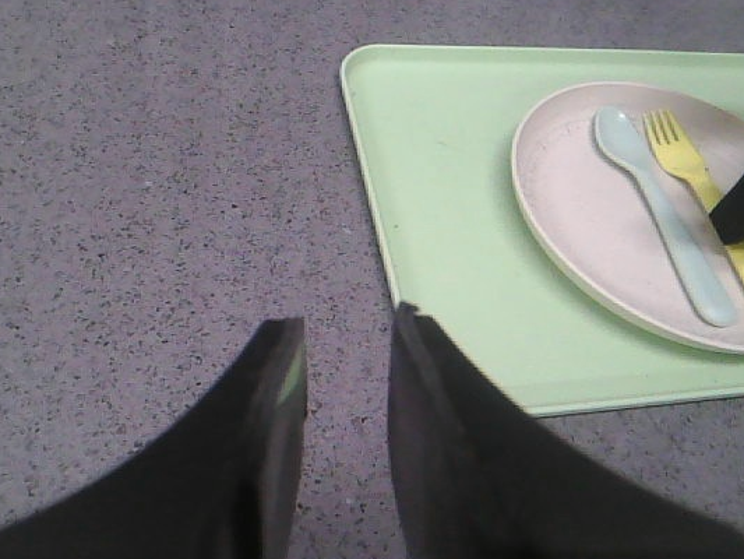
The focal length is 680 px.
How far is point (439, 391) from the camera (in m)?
0.090
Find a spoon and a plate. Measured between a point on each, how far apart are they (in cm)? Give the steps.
Spoon: pixel (617, 139), depth ≈ 43.9 cm
Plate: pixel (586, 213), depth ≈ 40.7 cm
Offset in the image plane ≈ 5.6 cm
Depth offset = 43.9 − 40.7 = 3.2 cm
Distance = √(offset in the image plane² + depth offset²) = √(5.6² + 3.2²) = 6.4 cm
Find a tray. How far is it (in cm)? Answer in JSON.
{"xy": [437, 113], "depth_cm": 44.8}
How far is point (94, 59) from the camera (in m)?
0.433
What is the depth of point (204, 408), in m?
0.085
